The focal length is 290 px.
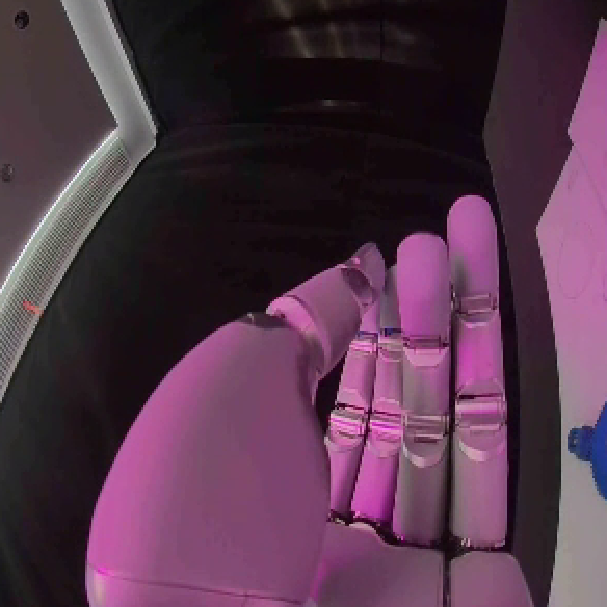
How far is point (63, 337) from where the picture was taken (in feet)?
2.91

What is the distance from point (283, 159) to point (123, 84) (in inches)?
43.74

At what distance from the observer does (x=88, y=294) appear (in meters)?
0.98

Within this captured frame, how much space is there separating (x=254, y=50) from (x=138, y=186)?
79.2 cm

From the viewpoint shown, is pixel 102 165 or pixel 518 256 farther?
pixel 102 165

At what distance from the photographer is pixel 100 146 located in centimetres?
126.7

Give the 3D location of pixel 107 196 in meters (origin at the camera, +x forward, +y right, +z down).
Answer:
(1.303, -1.054, -0.504)

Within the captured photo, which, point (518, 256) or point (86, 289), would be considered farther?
point (86, 289)

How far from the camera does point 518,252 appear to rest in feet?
1.19

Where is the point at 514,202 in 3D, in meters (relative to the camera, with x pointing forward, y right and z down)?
(0.390, 0.346, -0.145)

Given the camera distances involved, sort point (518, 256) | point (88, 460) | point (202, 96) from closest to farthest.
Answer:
point (518, 256) → point (88, 460) → point (202, 96)

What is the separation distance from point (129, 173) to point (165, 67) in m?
0.53

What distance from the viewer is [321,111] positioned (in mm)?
1273

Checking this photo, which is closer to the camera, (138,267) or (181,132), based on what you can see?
(138,267)

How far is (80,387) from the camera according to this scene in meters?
0.76

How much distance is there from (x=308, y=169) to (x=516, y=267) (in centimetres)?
83.7

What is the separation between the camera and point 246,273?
853mm

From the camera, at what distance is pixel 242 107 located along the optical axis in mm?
1379

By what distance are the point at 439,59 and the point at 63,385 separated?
1.74 meters

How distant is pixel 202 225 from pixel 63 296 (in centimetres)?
73.3

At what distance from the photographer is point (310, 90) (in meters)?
1.22

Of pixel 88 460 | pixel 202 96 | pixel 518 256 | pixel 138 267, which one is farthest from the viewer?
pixel 202 96

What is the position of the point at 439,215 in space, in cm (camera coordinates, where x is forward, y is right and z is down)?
(84.6, 43.3, -23.6)
